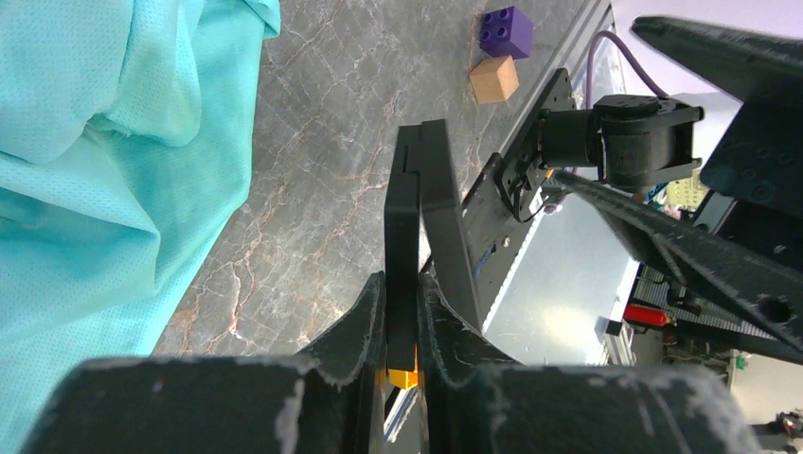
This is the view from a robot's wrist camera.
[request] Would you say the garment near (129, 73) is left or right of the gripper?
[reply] left
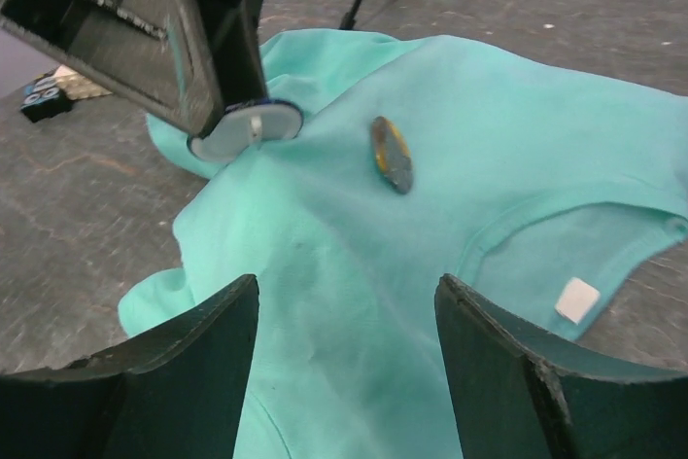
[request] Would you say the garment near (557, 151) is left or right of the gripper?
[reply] right
